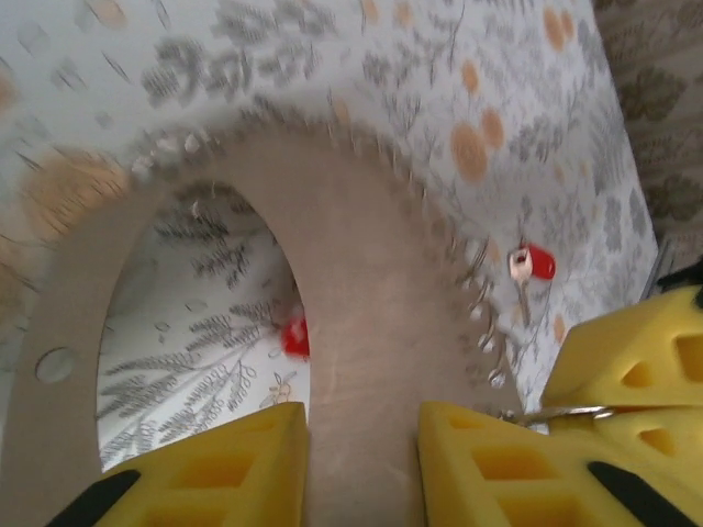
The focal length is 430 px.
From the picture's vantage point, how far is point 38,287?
0.121m

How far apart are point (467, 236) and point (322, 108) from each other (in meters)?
0.122

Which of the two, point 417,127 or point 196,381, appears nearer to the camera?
point 196,381

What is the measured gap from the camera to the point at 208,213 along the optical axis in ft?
0.513

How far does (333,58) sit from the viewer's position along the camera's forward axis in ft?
0.675

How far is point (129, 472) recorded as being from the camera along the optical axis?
0.064 m

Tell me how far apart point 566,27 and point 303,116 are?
36.4cm

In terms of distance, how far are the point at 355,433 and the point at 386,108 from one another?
0.183 meters

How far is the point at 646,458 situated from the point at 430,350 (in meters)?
0.047

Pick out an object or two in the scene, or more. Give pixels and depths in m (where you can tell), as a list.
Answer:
- thin silver blade (555,415): 0.091 m
- tan keyring (352,275)

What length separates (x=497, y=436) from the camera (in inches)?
2.87

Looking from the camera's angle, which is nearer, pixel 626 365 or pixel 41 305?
pixel 626 365

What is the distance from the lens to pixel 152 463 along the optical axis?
0.067 meters

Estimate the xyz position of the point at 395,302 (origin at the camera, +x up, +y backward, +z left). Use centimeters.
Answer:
(-1.0, -11.0, -1.0)

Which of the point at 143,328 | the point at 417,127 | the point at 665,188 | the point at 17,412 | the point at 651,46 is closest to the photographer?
the point at 17,412

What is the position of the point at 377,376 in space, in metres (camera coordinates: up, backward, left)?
(-0.026, -0.100, -0.005)

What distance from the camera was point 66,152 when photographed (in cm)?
12.9

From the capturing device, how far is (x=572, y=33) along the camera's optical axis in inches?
16.81
